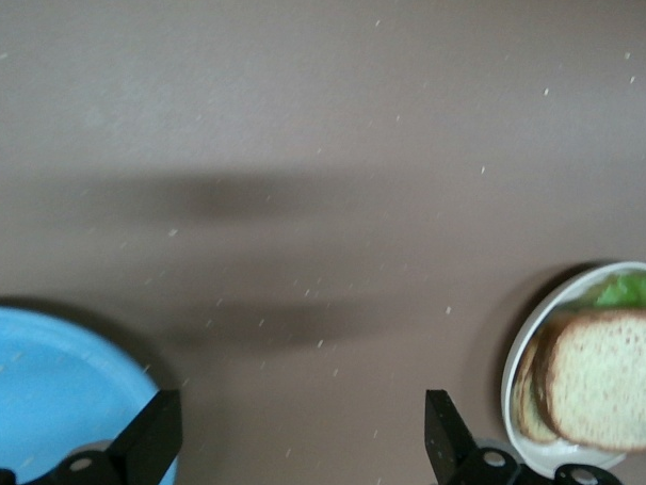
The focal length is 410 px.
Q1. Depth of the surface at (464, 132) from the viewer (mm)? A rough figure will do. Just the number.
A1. 293

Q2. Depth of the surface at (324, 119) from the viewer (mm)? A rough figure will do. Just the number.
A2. 265

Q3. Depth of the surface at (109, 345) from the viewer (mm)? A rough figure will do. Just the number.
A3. 233

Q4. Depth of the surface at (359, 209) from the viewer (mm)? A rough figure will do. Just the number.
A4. 285

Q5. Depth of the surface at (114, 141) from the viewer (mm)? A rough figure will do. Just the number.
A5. 236

